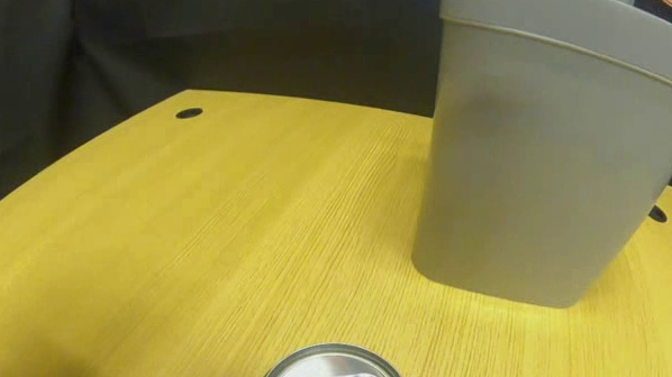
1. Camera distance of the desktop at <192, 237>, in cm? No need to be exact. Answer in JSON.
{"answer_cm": 34}
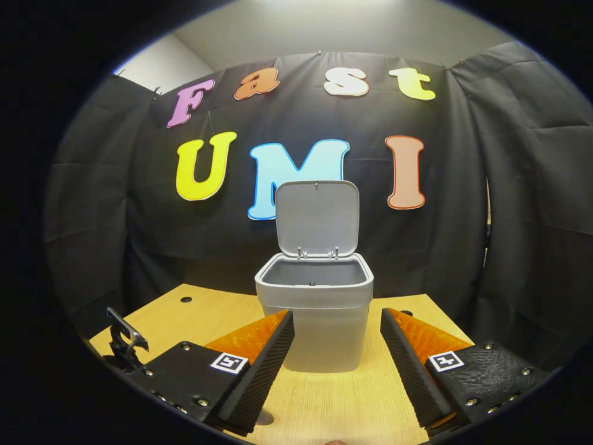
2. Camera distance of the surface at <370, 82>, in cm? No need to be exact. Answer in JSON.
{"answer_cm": 58}
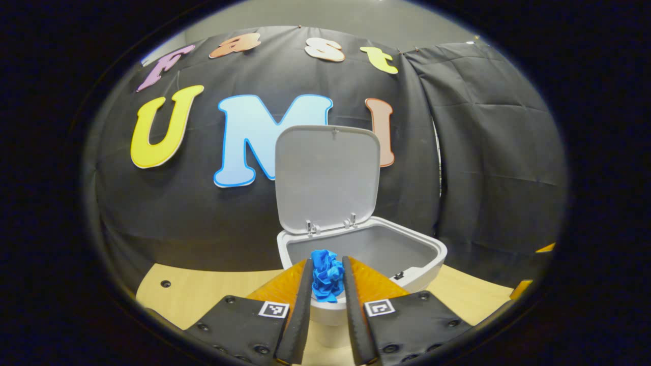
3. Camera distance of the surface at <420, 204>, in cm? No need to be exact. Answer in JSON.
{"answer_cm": 74}
